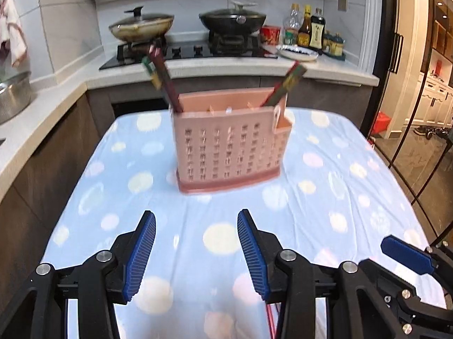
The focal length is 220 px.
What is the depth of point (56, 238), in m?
0.277
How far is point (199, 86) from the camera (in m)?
0.777
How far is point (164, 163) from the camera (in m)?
0.409
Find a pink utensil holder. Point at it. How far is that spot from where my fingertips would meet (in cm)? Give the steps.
Where the fingertips would meet: pixel (194, 214), depth ≈ 13.1 cm
Pink utensil holder: pixel (226, 151), depth ≈ 30.4 cm
Forward = object depth - fingertip depth = 30.4 - 13.1 = 17.3 cm
Right of the fingertips ≈ 4.5 cm
Down from the fingertips ≈ -4.4 cm
Straight-line distance = √(forward² + right² + down²) = √(17.3² + 4.5² + (-4.4)²) = 18.4 cm
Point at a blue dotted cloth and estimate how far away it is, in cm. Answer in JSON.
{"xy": [328, 197], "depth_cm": 32.3}
